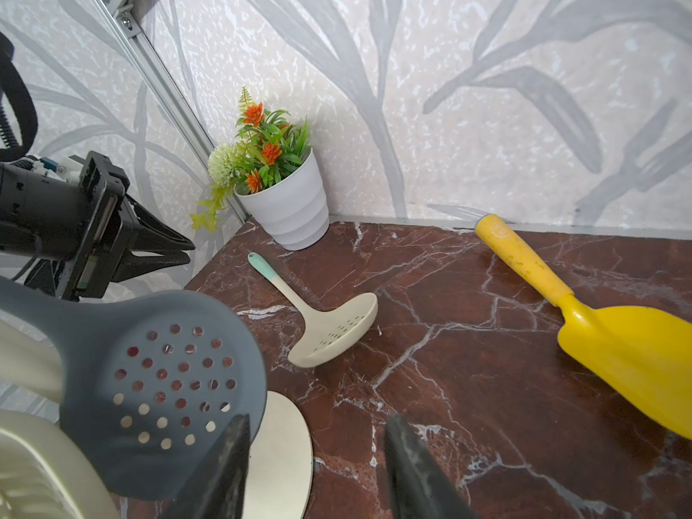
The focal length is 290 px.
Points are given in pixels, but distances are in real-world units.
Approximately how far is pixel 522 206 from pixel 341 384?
0.904 feet

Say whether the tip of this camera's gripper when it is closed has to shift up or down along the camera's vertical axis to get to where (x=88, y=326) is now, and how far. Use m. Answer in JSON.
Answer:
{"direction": "up", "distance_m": 0.019}

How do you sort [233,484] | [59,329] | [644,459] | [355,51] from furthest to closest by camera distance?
[355,51] > [644,459] > [59,329] > [233,484]

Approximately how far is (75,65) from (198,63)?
191 millimetres

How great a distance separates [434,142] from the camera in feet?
1.18

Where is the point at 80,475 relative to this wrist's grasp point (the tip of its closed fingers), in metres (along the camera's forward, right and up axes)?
(0.019, -0.105, -0.036)

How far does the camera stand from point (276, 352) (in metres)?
0.33

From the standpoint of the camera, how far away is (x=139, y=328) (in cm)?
15.2

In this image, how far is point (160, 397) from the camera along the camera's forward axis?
0.509ft

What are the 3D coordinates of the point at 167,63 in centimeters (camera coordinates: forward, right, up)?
(48.3, -31.6, 32.3)

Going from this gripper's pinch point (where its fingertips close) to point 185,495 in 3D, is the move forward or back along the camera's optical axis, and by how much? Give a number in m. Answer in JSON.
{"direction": "back", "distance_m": 0.035}

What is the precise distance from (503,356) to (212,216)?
40.9cm

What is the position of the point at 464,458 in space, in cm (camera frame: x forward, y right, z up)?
(21.3, 8.1, -13.0)

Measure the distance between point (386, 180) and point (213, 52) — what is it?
316 millimetres

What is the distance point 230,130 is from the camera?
1.709ft

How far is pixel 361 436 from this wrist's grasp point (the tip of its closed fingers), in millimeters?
173

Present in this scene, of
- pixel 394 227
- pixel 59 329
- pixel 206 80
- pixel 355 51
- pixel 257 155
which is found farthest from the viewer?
pixel 206 80

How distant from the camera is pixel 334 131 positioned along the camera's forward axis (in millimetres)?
415

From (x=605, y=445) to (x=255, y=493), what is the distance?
246 mm

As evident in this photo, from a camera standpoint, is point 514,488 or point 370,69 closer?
point 514,488

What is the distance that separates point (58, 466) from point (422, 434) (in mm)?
221

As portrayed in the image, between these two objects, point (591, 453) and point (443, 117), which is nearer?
point (591, 453)

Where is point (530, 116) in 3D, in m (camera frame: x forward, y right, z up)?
(0.298, 0.172, 0.127)

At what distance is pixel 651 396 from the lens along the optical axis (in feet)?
0.63

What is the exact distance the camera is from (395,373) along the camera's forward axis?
0.27 m

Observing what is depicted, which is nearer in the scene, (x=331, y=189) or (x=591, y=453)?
(x=591, y=453)

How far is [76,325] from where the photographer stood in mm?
131
